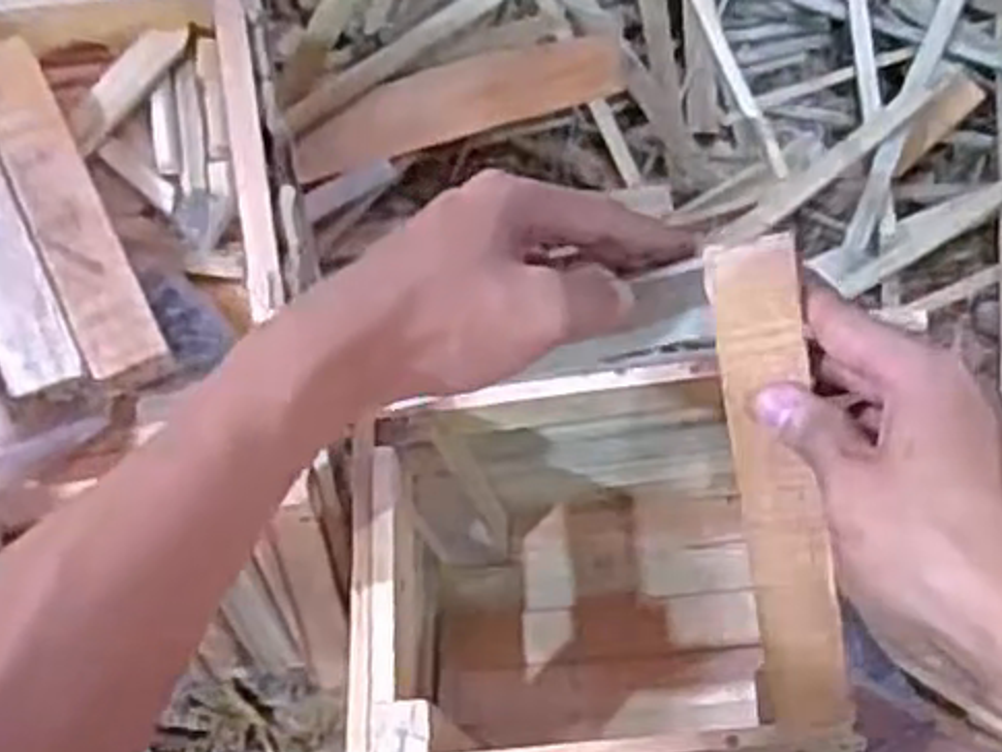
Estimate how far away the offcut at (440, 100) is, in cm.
87.2
